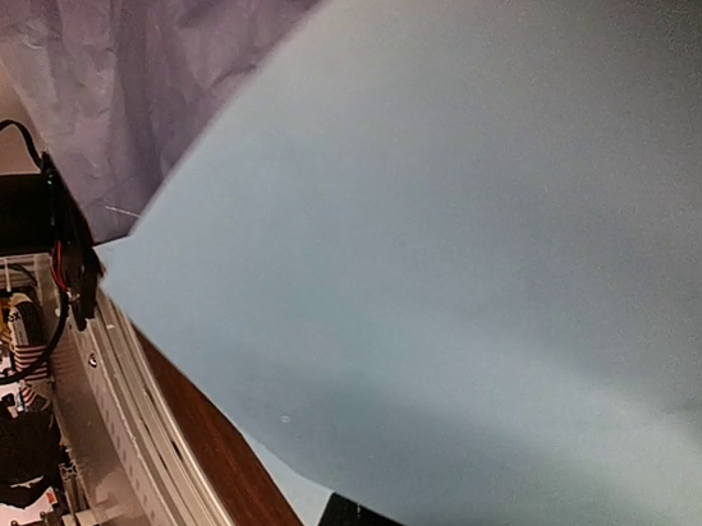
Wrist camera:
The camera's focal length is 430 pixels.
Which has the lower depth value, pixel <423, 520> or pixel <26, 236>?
pixel <423, 520>
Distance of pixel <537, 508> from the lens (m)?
0.063 m
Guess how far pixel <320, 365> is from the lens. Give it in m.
0.098 m
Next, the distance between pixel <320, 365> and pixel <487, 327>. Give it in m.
0.044 m
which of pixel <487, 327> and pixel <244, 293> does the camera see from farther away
pixel <244, 293>
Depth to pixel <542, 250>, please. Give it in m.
0.062 m
